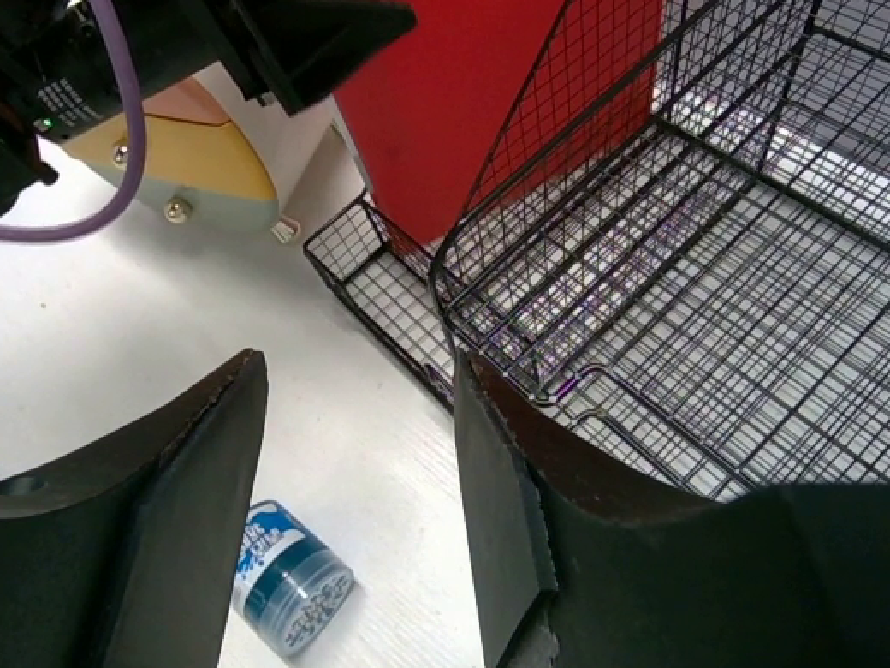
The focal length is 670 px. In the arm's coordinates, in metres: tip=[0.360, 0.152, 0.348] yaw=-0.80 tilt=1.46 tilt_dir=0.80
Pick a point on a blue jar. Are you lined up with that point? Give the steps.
Blue jar: at (293, 583)
Going straight down, the gripper lands at: (503, 597)
Gap right in the picture ≈ -0.120 m
Gap up in the picture ≈ 0.003 m
Picture right, in the arm's axes = (cos(yaw), sin(yaw)) = (cos(-0.80), sin(-0.80)) = (0.697, -0.717)
Picture up, in the arm's axes = (-sin(yaw), cos(yaw)) = (0.717, 0.697)
Move = gap right × picture right + gap up × picture up = -0.120 × (0.697, -0.717) + 0.003 × (0.717, 0.697) = (-0.081, 0.088) m
New position = tip + move = (0.360, 0.152) + (-0.081, 0.088) = (0.279, 0.240) m
Distance to move = √((-0.081)² + 0.088²) = 0.120 m
Lined up (within 0.02 m)? 0.120 ≥ 0.02, so no
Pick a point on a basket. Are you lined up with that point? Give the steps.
Basket: at (685, 256)
Going straight down, the gripper lands at: (503, 597)
Gap right in the picture ≈ 0.159 m
Gap up in the picture ≈ 0.232 m
Picture right, in the arm's axes = (cos(yaw), sin(yaw)) = (cos(-0.80), sin(-0.80)) = (0.697, -0.717)
Picture up, in the arm's axes = (-sin(yaw), cos(yaw)) = (0.717, 0.697)
Move = gap right × picture right + gap up × picture up = 0.159 × (0.697, -0.717) + 0.232 × (0.717, 0.697) = (0.277, 0.048) m
New position = tip + move = (0.360, 0.152) + (0.277, 0.048) = (0.637, 0.200) m
Distance to move = √(0.277² + 0.048²) = 0.281 m
Lined up (within 0.02 m)? 0.281 ≥ 0.02, so no
